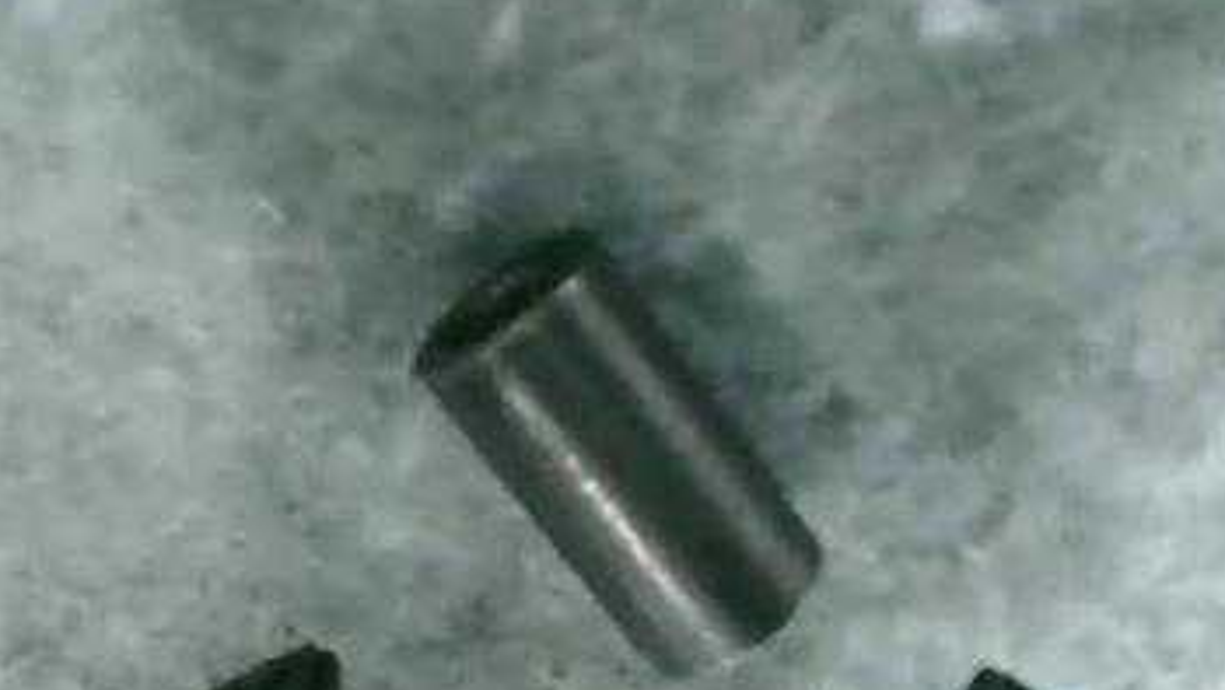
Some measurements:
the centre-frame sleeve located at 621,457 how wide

Roughly 19 millimeters.

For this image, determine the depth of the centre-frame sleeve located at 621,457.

133 millimeters or so.

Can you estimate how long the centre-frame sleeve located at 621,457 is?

39 millimeters.

